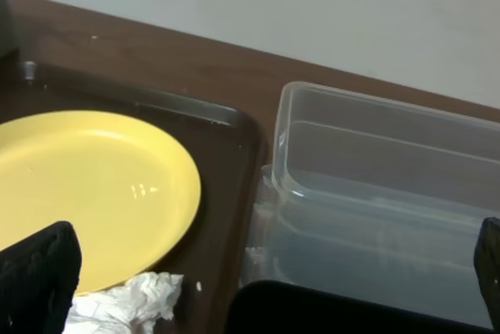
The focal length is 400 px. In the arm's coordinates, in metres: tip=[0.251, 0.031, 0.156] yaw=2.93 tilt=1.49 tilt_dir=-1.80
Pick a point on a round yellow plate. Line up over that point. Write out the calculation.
Round yellow plate: at (87, 168)
Where the gripper would land: below the picture
Offset right in the picture ~ -0.124 m
Offset up in the picture ~ 0.193 m
Picture right, in the arm's axes = (cos(yaw), sin(yaw)) = (cos(2.93), sin(2.93)) = (-0.978, 0.210)
Picture up, in the arm's axes = (-sin(yaw), cos(yaw)) = (-0.210, -0.978)
Move = offset right * picture right + offset up * picture up = -0.124 * (-0.978, 0.210) + 0.193 * (-0.210, -0.978) = (0.081, -0.215) m
Target = tip + move = (0.251, 0.031) + (0.081, -0.215) = (0.332, -0.184) m
Distance to move = sqrt(0.081**2 + (-0.215)**2) = 0.230 m
Lined up before moving (within 0.02 m)? 0.230 >= 0.02, so no
